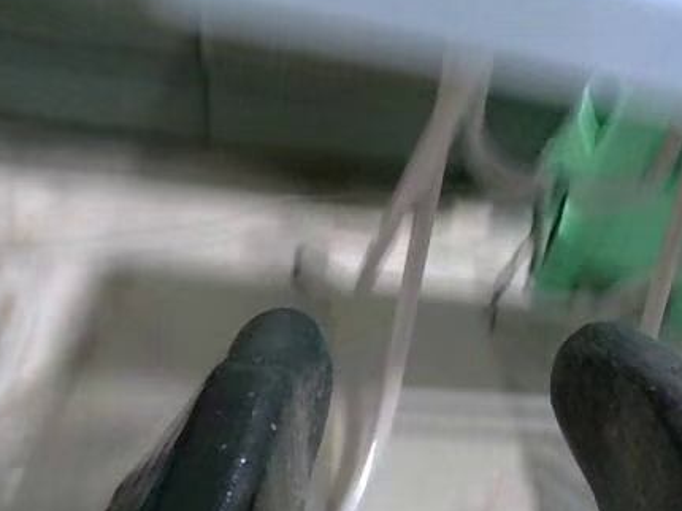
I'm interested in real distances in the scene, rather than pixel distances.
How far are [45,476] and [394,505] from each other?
46.2 cm

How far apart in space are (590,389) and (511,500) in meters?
0.892

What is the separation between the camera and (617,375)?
0.263 ft

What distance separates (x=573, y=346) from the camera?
0.096 metres

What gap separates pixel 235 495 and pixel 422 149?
0.640m

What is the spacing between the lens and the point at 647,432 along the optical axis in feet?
0.230

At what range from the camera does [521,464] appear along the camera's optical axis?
932mm

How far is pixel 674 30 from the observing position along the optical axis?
214mm

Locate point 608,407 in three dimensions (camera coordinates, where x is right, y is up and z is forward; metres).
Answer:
(0.035, -0.020, 0.082)

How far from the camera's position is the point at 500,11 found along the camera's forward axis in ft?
0.695

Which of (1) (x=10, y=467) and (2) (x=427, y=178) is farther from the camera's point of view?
(1) (x=10, y=467)

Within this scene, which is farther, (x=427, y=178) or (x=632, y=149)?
(x=632, y=149)

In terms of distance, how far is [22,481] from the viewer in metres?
0.858

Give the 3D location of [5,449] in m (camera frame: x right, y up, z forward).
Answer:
(-0.443, -0.259, 0.881)

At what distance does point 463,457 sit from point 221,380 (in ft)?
3.030

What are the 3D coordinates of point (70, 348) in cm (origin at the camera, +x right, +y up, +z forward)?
(-40.2, -14.1, 99.7)

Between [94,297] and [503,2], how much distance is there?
3.243ft

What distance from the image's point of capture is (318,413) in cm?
8.9

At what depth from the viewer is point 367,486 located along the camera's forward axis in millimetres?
887

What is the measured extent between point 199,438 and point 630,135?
962mm
